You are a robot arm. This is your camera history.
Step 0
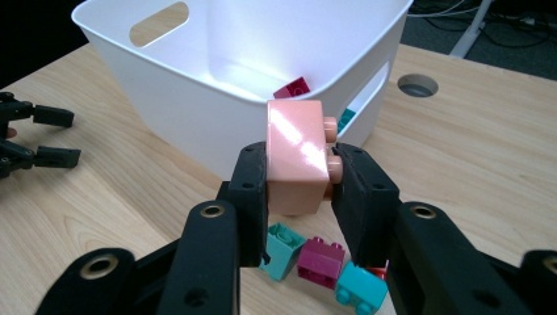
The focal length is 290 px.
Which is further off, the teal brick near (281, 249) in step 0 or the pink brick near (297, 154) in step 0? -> the teal brick
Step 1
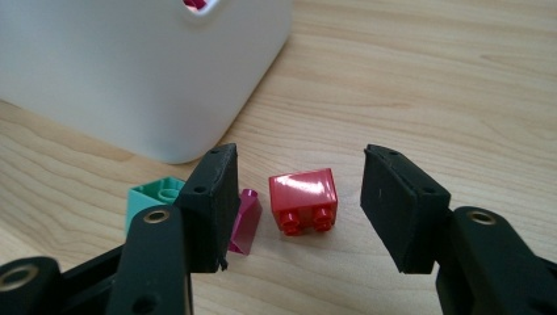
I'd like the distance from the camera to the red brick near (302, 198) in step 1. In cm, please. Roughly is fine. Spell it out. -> thirteen centimetres
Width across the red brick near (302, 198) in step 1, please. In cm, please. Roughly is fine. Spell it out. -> three centimetres
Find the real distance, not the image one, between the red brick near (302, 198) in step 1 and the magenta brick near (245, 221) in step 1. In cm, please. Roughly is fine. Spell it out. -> three centimetres
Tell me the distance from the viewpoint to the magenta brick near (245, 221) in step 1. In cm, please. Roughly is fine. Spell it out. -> fourteen centimetres
